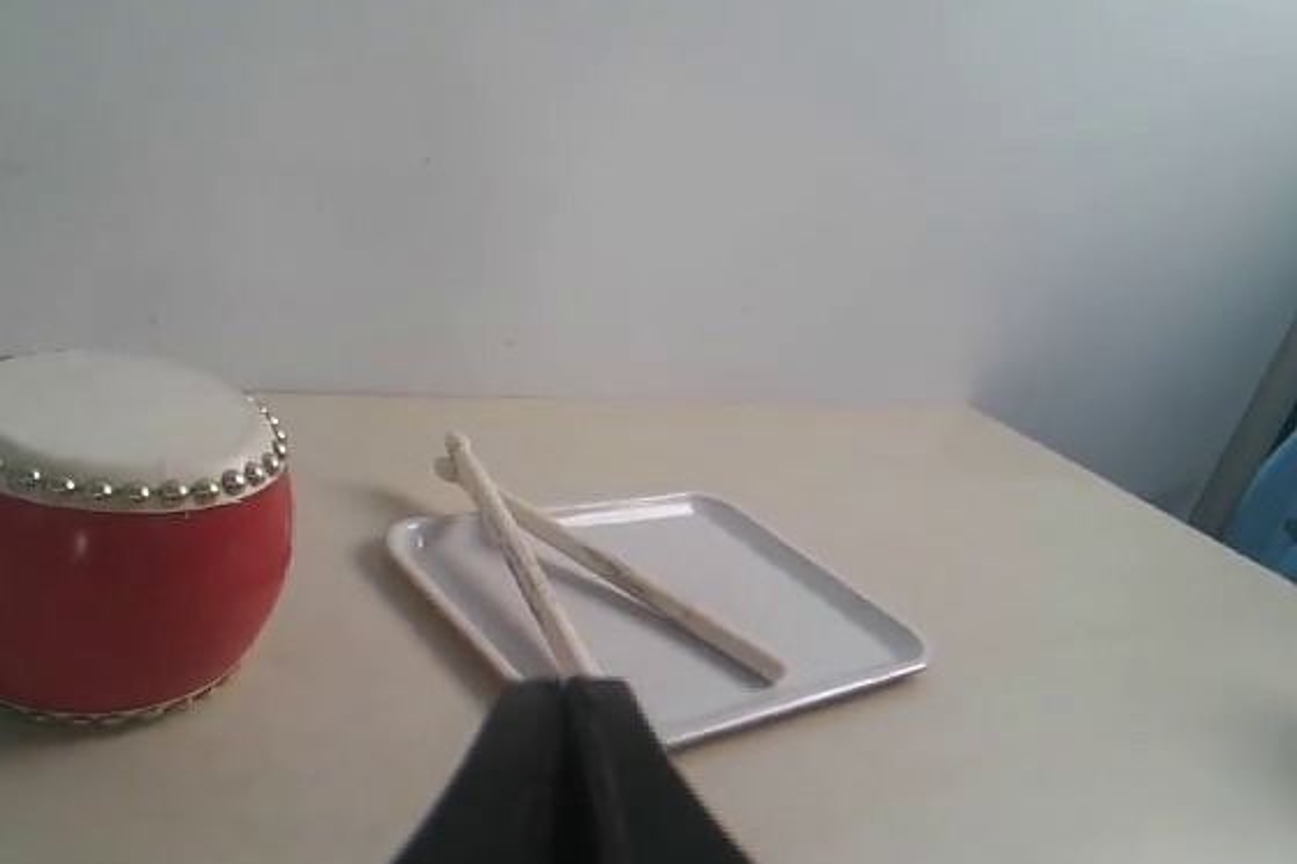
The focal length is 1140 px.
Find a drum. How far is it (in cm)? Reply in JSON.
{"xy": [89, 550], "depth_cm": 37.7}
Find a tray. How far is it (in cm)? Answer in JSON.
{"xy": [841, 647], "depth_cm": 61.1}
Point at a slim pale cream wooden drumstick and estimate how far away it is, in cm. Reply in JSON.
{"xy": [568, 659], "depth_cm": 51.7}
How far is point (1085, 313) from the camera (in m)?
1.14
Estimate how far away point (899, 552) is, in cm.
75.2
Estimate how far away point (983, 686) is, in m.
0.61
